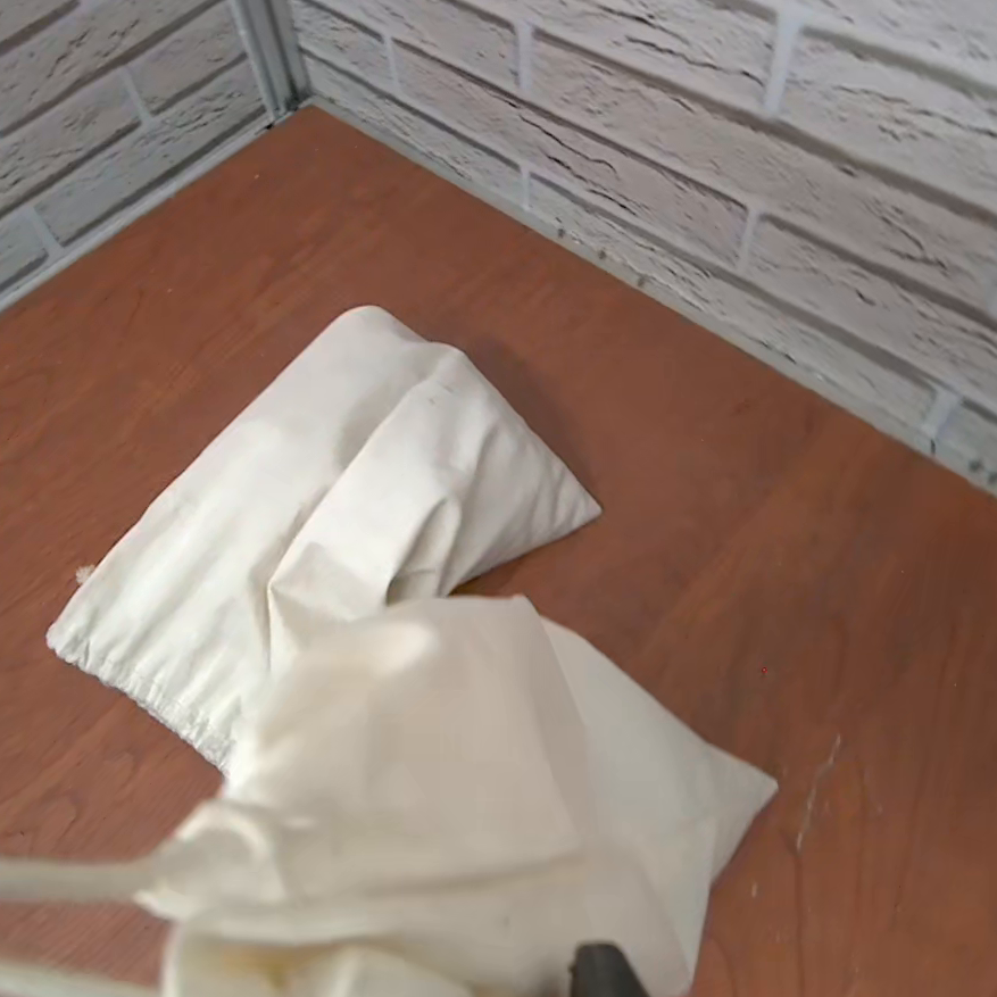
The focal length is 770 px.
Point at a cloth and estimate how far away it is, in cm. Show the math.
Position in the image: (380, 482)
Opposite edges: (147, 708), (495, 390)
Size in pixels = √((495 − 147)² + (708 − 390)²) = 471 px
Actual size ≈ 22.8 cm
Distance from the camera = focal length × actual size / size in pixels = 770 × 22.8 / 471 = 37.3 cm
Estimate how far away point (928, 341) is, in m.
0.410
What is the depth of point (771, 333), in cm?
48.1
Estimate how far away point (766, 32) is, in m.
0.376
